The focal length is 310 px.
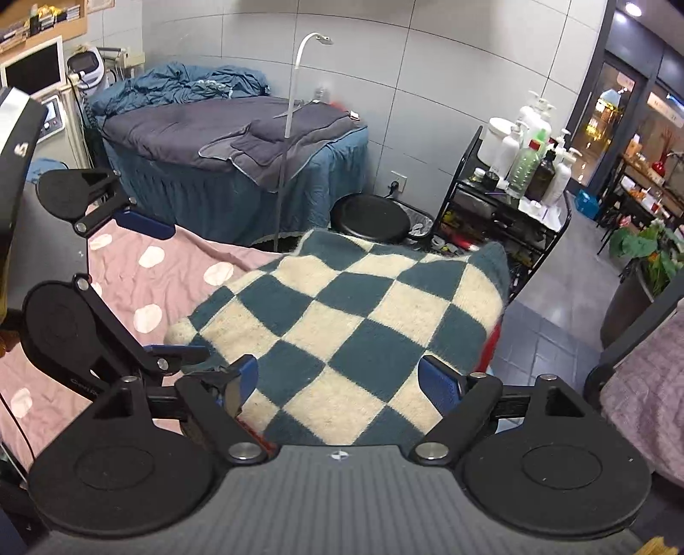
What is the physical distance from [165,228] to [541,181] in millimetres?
952

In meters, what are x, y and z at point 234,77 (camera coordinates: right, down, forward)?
(-0.594, -1.156, 1.455)

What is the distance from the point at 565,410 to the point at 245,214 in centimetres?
126.1

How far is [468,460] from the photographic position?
53 millimetres

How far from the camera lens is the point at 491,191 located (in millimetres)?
823

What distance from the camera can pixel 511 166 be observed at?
2.667 feet

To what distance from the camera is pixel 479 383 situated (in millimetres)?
86

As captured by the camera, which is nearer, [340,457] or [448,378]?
[340,457]

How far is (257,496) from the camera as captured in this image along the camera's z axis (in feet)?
0.14

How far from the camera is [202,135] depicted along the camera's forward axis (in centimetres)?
108.3

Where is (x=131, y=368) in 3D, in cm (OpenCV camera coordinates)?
(-9.9, 4.0, 12.6)

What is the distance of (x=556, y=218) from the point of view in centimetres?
79.6

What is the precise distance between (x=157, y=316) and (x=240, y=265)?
0.605ft

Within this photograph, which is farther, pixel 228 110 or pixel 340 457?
pixel 228 110

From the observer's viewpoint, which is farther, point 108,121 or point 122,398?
point 108,121

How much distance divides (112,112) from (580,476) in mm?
1905

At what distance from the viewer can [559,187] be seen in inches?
30.41
